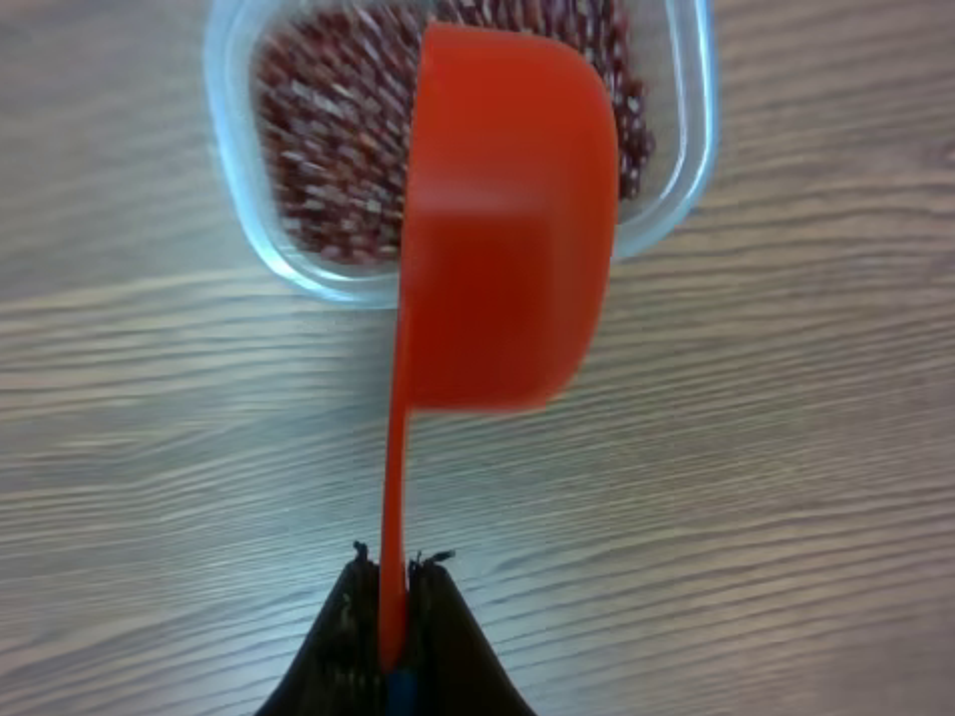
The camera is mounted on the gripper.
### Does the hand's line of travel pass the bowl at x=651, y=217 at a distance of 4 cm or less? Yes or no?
No

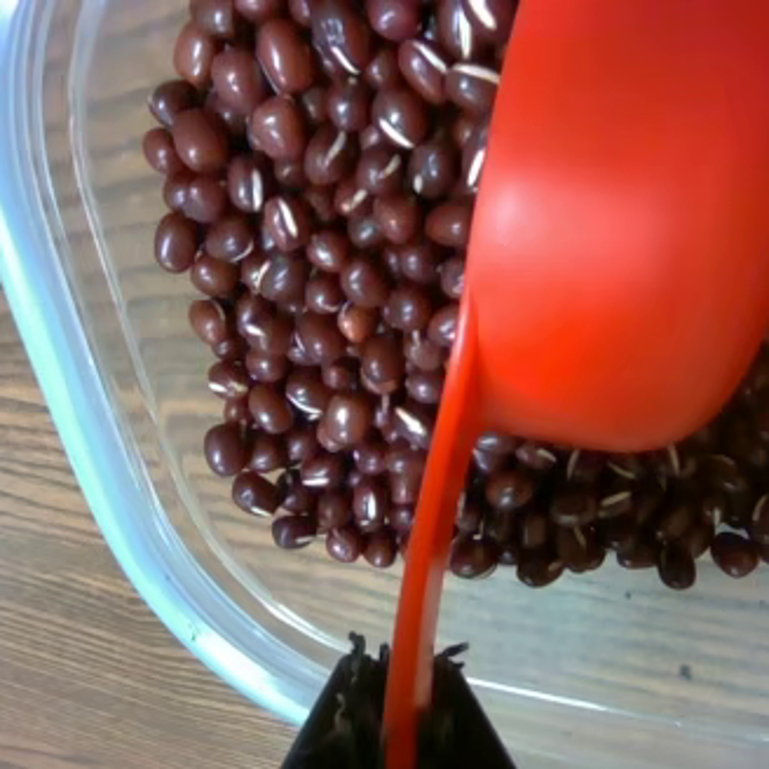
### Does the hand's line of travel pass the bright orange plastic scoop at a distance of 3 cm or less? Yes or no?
No

